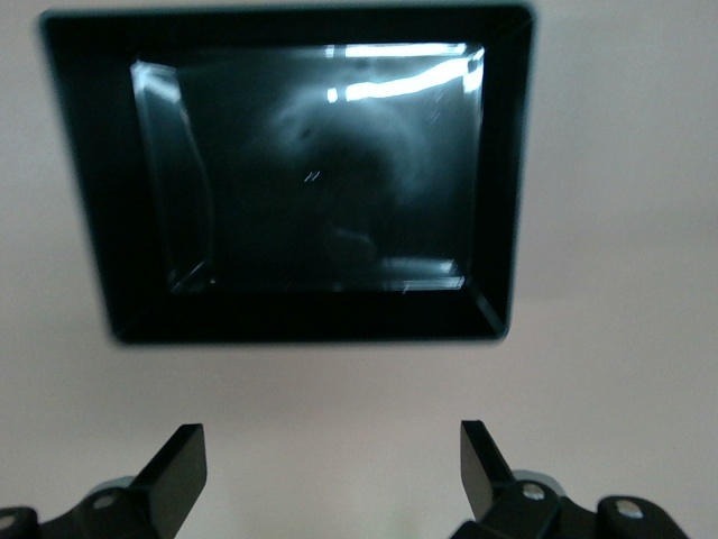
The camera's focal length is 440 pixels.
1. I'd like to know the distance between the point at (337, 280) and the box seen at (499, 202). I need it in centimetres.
roughly 17.1 centimetres
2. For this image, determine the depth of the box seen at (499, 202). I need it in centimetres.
Depth: 35.9 centimetres.
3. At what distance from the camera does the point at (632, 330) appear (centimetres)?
I'd say 44.3 centimetres.
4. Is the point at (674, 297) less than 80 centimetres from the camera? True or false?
True
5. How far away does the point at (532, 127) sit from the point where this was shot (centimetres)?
Approximately 38.3 centimetres.
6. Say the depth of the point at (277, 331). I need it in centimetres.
38.4 centimetres.
